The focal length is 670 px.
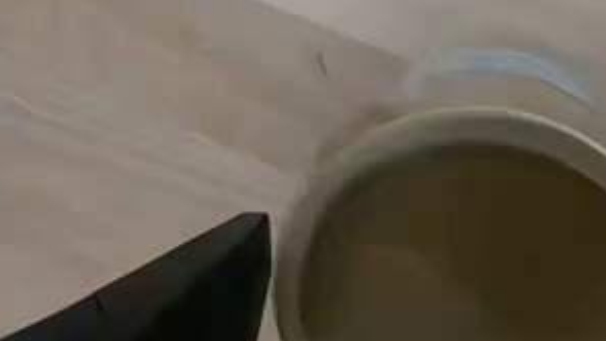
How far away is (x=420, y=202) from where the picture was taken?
3.70 inches

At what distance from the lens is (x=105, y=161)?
0.769ft

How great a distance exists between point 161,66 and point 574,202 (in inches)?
6.19

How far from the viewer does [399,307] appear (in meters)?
0.097

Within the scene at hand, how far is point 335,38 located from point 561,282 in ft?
0.406

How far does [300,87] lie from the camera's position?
0.207 meters

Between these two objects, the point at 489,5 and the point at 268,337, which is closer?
the point at 489,5

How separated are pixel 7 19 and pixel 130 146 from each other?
5.6 cm

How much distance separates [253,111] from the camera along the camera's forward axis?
21.4 cm

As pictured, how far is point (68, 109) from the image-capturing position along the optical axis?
0.233m

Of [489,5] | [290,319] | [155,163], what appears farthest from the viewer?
[155,163]

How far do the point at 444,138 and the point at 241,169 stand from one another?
136 millimetres

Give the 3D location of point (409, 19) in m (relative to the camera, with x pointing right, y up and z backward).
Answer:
(0.031, 0.044, -0.190)

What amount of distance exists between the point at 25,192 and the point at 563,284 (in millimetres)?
204

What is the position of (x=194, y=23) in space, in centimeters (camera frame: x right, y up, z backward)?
(-3.3, 4.5, -21.1)

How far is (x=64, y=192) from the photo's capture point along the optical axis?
243 mm

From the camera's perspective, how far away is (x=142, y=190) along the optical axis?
0.234 metres

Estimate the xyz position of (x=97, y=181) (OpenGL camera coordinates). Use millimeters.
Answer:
(-67, -3, -238)

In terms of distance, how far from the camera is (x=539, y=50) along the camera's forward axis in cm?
18.2

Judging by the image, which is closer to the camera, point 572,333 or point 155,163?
point 572,333

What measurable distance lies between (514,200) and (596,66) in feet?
0.353

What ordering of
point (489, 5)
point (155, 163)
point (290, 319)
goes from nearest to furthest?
point (290, 319), point (489, 5), point (155, 163)
